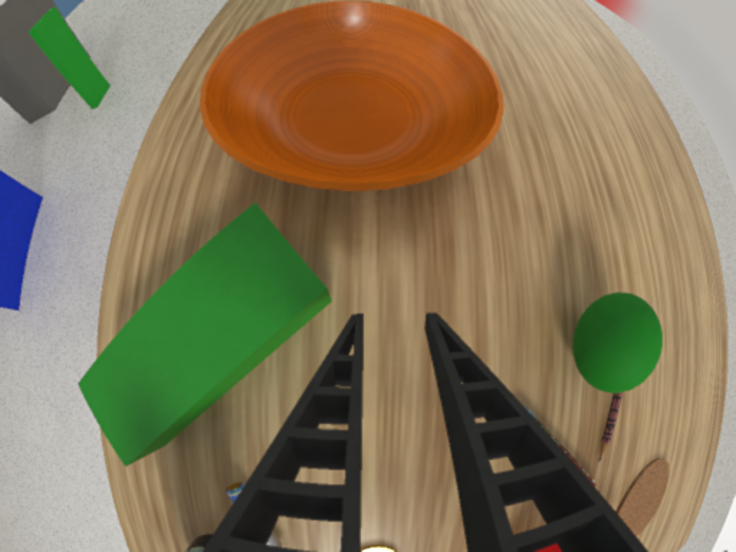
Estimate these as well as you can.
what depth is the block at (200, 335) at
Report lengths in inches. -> 3.8 in
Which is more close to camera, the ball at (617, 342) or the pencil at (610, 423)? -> The ball
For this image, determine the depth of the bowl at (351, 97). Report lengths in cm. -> 16.6 cm
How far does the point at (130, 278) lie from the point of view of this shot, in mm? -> 135 mm
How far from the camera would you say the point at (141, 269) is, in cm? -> 13.6 cm
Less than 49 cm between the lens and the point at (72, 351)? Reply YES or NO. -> NO
